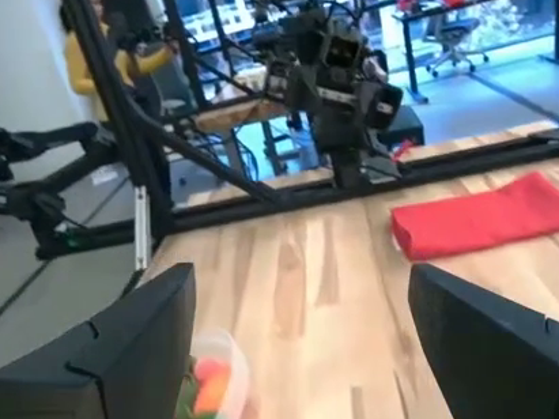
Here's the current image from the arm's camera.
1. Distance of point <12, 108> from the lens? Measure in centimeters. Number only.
410.8
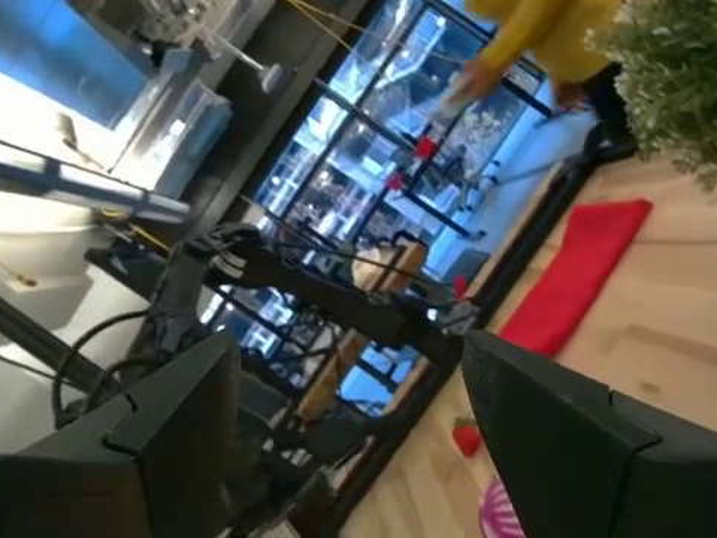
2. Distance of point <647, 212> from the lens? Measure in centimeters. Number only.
57.1
